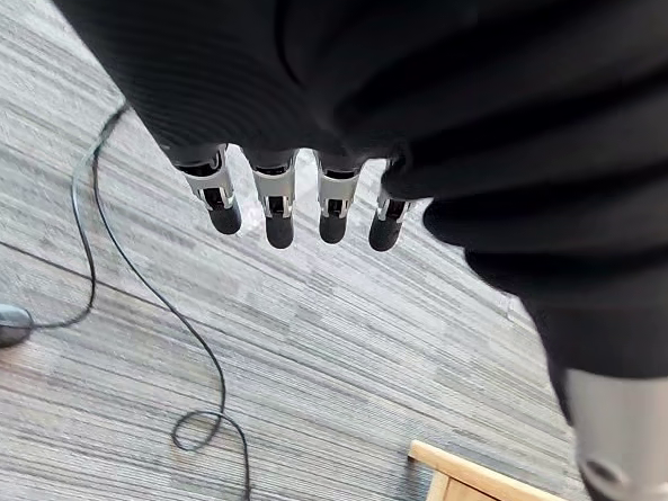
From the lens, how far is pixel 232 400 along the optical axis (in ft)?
2.06

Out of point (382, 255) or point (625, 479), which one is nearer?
point (625, 479)

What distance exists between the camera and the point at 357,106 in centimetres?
7.0

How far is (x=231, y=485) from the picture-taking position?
1.989 ft

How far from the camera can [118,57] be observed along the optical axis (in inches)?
2.81

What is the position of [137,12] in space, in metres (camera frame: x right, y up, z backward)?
(-0.034, 0.041, -0.062)

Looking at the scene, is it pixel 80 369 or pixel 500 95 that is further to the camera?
pixel 80 369

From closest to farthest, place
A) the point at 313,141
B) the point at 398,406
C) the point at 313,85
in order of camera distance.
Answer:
the point at 313,85
the point at 313,141
the point at 398,406

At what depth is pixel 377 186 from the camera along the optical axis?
0.83m

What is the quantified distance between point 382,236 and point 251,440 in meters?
0.61

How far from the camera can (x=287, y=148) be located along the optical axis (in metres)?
0.10

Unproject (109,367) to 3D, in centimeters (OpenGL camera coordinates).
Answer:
(-36.1, -18.9, -55.3)

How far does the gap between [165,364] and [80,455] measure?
169mm

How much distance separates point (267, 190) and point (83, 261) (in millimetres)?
543

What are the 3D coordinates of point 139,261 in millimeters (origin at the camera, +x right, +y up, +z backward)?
(-331, -20, -591)

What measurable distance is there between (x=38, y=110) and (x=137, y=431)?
53.5 cm

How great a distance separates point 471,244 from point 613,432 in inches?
2.28

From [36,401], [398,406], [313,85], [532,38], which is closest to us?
[532,38]

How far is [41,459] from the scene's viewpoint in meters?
0.50

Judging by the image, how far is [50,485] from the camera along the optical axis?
0.50m

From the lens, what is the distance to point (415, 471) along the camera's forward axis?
2.533ft

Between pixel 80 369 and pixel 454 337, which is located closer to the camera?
pixel 80 369

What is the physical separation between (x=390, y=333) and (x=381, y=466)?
0.955 ft
